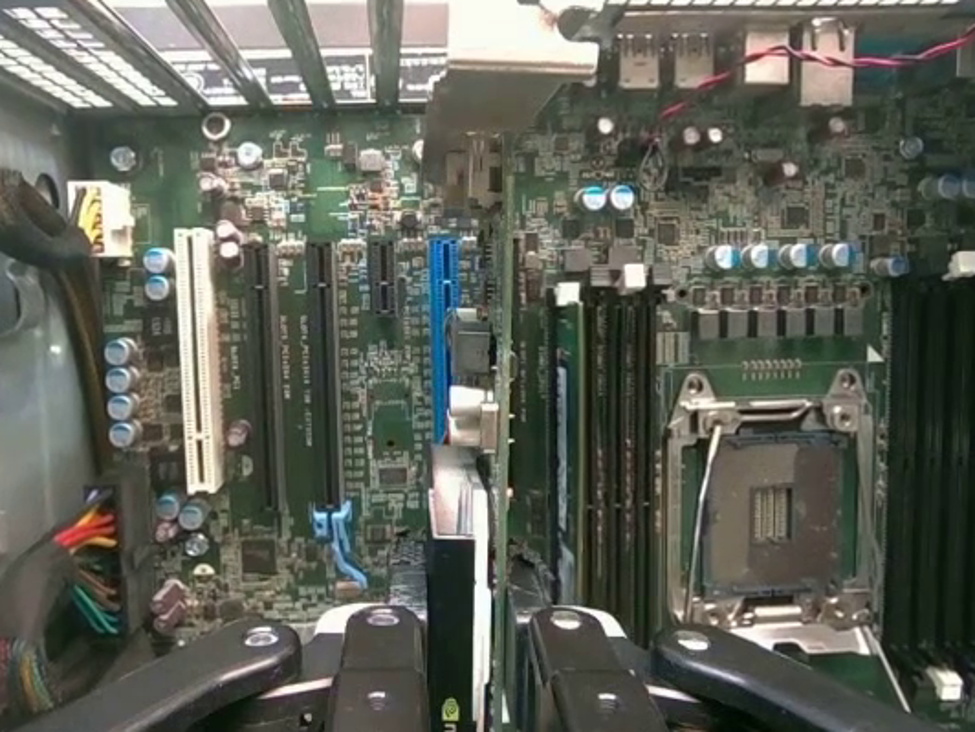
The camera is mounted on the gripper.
* **the square metal-framed processor socket measured width (cm):** 8
* **dist the green motherboard at (374, 463) to the square metal-framed processor socket at (768, 514) (cm):** 14
